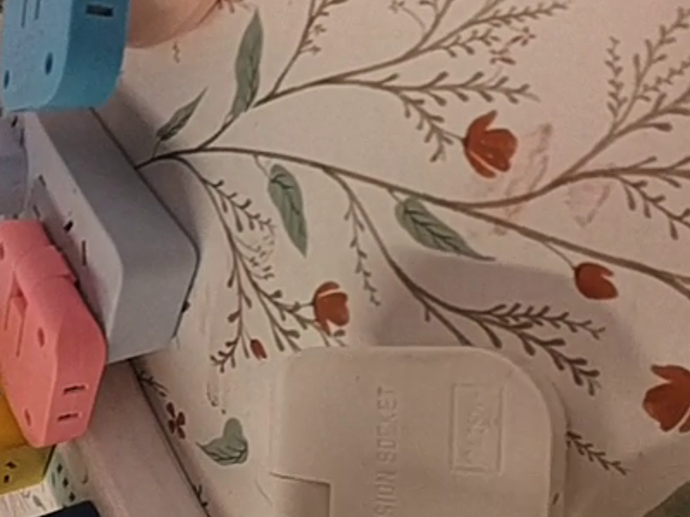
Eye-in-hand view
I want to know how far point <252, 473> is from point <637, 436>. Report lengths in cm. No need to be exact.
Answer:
11 cm
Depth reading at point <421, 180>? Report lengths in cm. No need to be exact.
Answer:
12 cm
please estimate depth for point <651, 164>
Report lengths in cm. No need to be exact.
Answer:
8 cm
